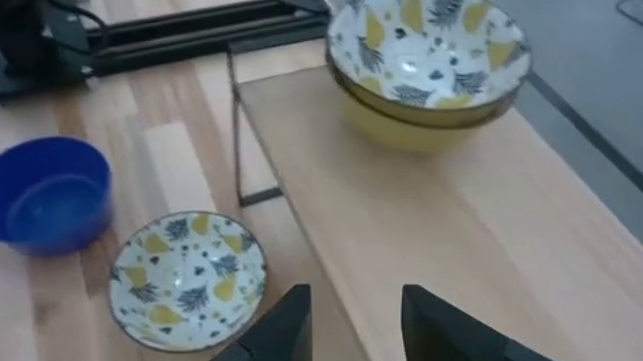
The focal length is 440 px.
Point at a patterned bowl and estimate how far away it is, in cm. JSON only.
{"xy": [187, 270], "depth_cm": 38.8}
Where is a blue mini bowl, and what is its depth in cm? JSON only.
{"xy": [38, 194], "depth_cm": 43.1}
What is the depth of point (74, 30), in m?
0.53
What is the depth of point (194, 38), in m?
0.57
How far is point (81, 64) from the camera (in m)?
0.51
